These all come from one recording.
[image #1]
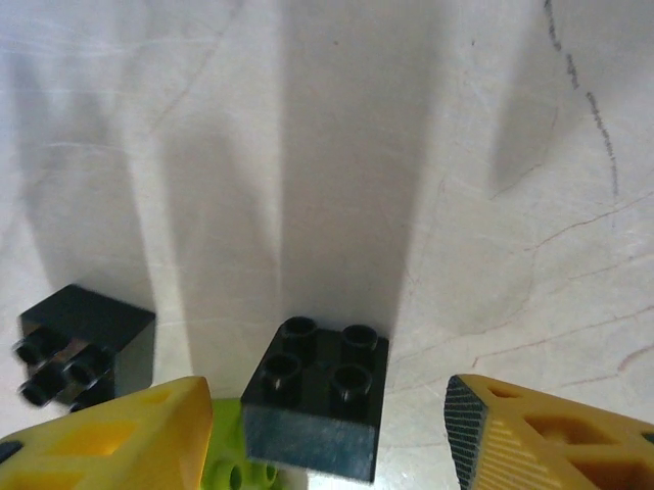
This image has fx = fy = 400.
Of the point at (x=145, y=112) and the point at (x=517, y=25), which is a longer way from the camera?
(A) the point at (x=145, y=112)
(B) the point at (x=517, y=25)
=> A
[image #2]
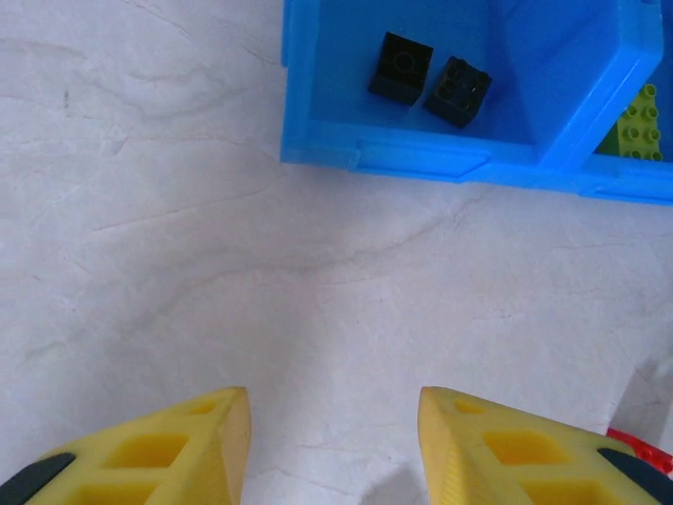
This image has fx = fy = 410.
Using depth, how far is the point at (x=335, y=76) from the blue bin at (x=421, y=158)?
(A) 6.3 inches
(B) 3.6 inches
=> B
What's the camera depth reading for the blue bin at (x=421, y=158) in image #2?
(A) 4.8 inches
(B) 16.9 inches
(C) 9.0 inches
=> C
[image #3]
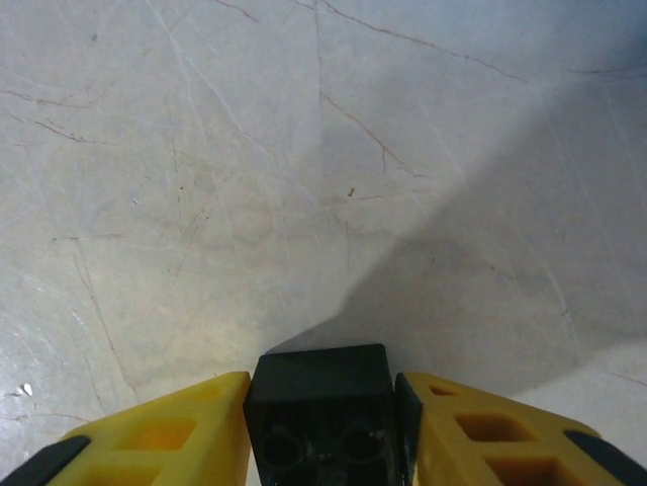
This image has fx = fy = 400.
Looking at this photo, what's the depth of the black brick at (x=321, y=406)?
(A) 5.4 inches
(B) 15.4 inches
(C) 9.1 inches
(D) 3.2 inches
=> D
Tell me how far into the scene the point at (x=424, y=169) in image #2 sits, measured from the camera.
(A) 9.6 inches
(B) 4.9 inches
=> A
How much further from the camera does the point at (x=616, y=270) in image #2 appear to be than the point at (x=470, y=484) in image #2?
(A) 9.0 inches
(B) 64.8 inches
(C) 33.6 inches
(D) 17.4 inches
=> A
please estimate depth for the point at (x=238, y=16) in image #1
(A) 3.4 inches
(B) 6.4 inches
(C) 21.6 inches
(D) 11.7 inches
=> A
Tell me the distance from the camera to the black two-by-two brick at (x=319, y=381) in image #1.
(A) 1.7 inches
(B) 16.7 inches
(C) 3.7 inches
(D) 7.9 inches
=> C
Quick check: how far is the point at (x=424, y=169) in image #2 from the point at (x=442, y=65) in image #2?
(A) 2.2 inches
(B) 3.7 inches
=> B
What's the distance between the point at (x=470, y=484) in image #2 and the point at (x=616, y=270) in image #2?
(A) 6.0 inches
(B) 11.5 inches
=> B
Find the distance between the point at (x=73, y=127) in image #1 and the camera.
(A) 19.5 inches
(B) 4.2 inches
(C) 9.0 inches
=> B
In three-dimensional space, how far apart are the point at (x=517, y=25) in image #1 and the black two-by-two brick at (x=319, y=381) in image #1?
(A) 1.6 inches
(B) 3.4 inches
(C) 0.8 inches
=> B
